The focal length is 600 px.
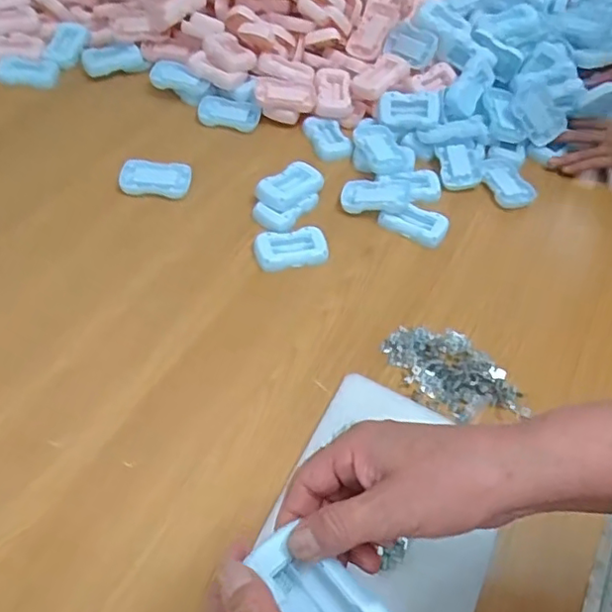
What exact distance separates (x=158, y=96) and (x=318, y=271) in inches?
16.13

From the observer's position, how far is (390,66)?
2.987 ft

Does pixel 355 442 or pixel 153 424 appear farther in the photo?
pixel 153 424

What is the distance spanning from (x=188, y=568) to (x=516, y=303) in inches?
23.15

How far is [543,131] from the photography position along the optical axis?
0.890m

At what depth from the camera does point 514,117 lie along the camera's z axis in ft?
2.918

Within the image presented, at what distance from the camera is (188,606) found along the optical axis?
20.40 inches

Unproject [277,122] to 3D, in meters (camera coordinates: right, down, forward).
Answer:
(-0.042, -0.276, 0.903)

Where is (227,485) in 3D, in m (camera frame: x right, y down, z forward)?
(-0.075, 0.171, 0.571)

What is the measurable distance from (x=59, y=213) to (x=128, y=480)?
36.5 cm

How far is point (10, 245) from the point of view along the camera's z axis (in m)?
0.720

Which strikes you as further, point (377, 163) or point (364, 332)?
point (377, 163)

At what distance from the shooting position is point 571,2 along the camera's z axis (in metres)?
1.020

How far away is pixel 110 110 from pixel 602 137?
28.14 inches

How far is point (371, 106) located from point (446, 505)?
0.738m

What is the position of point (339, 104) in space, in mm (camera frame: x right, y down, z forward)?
(50, -302, 898)

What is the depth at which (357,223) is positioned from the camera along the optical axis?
802 millimetres

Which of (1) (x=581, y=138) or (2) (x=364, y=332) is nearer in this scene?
(2) (x=364, y=332)

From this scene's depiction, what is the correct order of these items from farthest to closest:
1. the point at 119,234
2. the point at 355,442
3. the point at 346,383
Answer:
the point at 119,234 → the point at 346,383 → the point at 355,442

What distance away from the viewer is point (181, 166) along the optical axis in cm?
81.5

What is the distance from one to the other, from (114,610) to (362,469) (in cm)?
31.7

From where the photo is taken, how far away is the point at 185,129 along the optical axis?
0.883 metres

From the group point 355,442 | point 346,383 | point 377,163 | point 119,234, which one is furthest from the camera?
point 377,163
